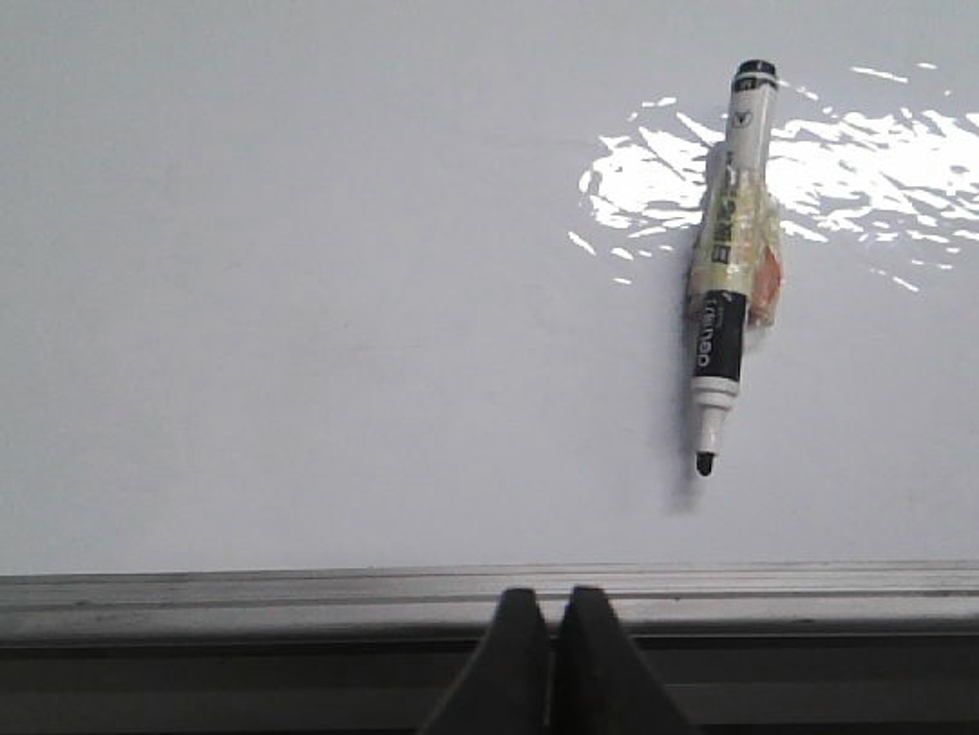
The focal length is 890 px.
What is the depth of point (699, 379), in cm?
27.0
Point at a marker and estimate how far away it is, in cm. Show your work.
Position in the image: (728, 252)
Endpoints: (696, 422), (769, 61)
Size in the image = √((769 - 696)² + (422 - 61)²) = 368 px
Actual size ≈ 11.8 cm
Depth = focal length × actual size / size in the image = 890 × 11.8 / 368 = 28.5 cm
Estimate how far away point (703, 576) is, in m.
0.279
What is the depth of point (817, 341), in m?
0.298
